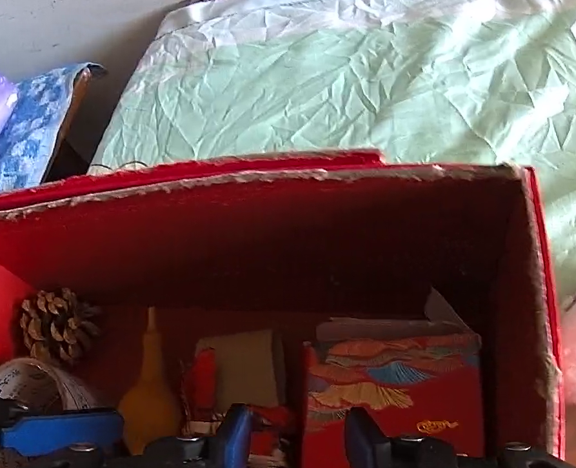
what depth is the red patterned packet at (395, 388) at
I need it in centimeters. 20.5
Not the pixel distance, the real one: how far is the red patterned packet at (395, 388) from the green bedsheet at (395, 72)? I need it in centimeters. 26.3
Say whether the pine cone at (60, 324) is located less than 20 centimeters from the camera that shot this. No
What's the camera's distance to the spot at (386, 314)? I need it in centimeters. 26.4
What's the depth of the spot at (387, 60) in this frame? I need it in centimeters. 38.0
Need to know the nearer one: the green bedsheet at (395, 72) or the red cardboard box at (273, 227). red cardboard box
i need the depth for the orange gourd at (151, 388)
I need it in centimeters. 24.2
